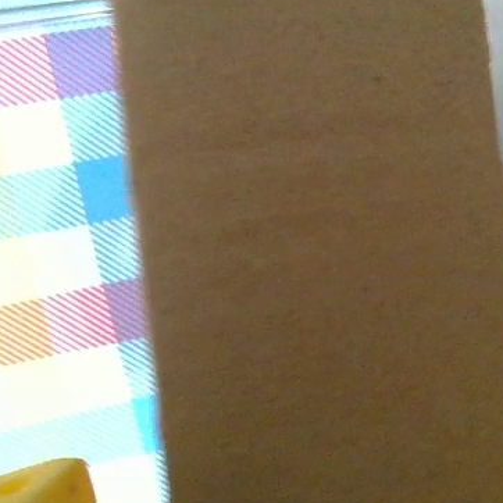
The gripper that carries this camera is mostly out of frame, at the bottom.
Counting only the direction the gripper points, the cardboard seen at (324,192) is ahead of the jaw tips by 0.008 m.
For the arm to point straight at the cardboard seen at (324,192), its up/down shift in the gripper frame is 0.049 m up.
